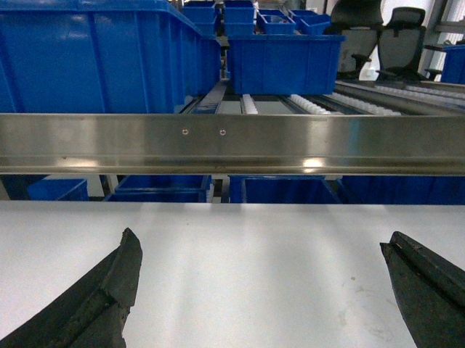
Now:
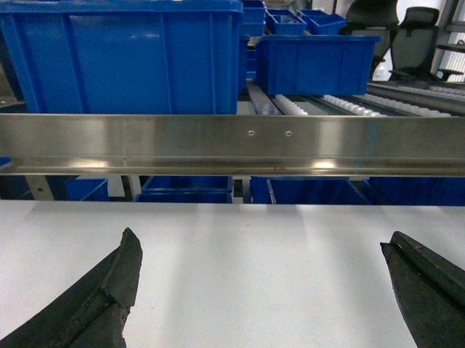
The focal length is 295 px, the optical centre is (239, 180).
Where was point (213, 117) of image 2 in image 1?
[145, 116]
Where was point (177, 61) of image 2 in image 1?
[108, 61]
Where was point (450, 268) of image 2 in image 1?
on the gripper
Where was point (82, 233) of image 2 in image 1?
[23, 231]
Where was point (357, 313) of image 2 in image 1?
[277, 310]
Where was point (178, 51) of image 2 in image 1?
[107, 50]
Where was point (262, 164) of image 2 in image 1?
[200, 163]
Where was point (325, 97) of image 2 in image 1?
[292, 96]
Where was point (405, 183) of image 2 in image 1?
[372, 182]
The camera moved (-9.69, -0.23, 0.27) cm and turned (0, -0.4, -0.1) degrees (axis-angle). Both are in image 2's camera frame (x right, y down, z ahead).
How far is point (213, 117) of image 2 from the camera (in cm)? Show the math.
Match in image 1: (145, 116)
Lens distortion: small
With the camera's turn undone = (145, 116) rotated by (0, 0.4, 0.1) degrees = (147, 116)
Shift in x = 147 − 213 = -66 px
Pixels from centre = 147 − 239 = -92 px
Depth = (focal length × move right − pixels from centre × move ahead) / shift = (295 × (-9.69) − (-92) × 0.27) / (-66) = (-2858.55 − (-24.84)) / (-66) = -2833.71 / (-66) = 42.9 cm
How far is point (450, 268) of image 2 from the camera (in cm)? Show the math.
Match in image 1: it moves with the camera, so can't triangulate
Estimated depth ≈ 8.5 cm
